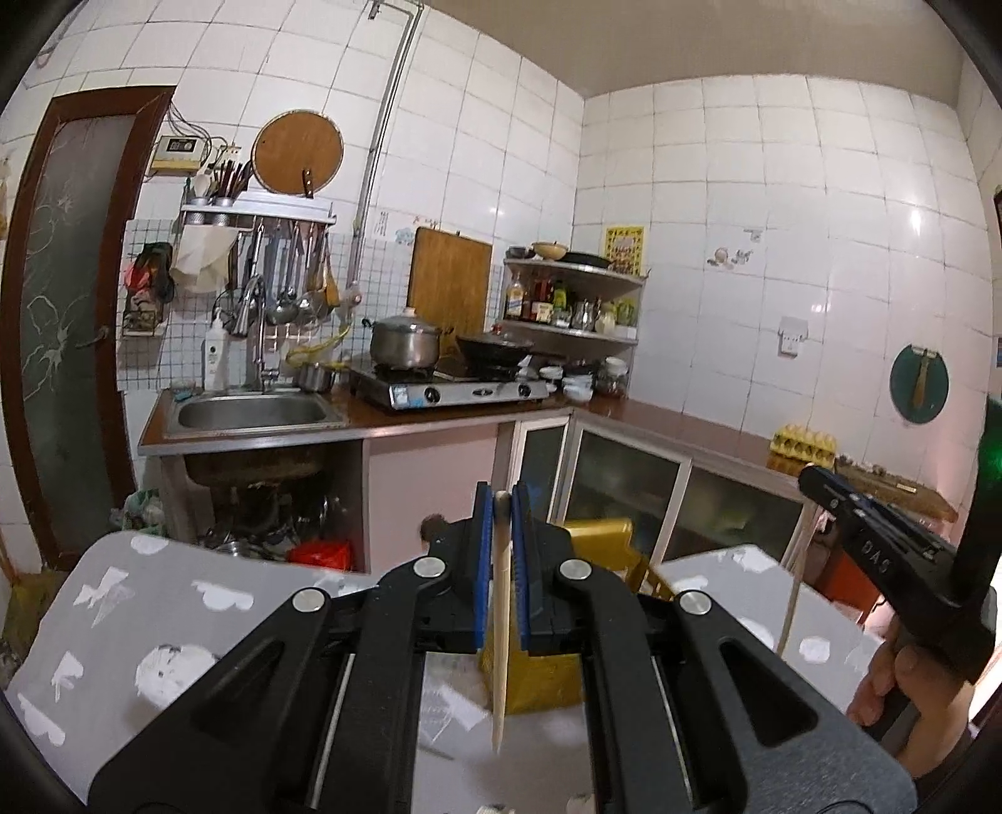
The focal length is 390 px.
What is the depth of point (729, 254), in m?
1.552
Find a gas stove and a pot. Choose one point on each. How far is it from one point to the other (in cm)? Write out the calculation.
Gas stove: at (450, 386), depth ≈ 125.0 cm
Pot: at (405, 343), depth ≈ 123.6 cm
Difference in the image plane ≈ 20.5 cm
Depth difference = 125.0 − 123.6 = 1.4 cm
Total distance = √(difference in the image plane² + depth difference²) = √(20.5² + 1.4²) = 20.5 cm
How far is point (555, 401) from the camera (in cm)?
167.0
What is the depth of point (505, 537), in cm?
11.5
